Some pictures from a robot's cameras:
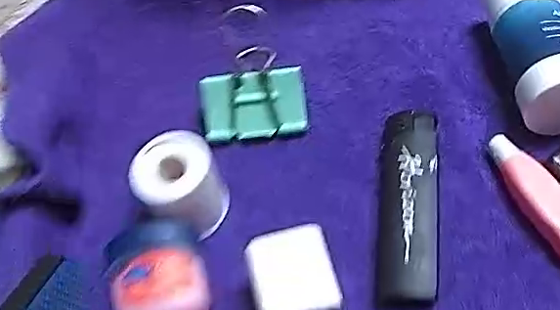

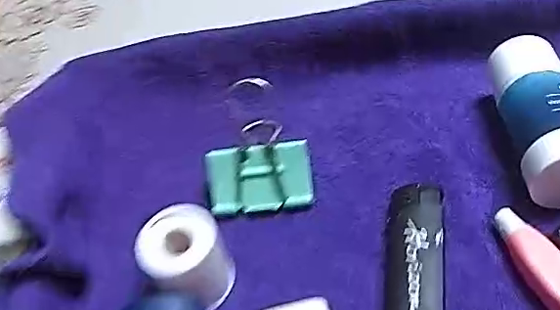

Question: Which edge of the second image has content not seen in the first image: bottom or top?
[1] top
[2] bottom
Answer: 1

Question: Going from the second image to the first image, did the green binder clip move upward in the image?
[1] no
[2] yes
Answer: 2

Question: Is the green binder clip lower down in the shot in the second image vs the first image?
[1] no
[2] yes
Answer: 2

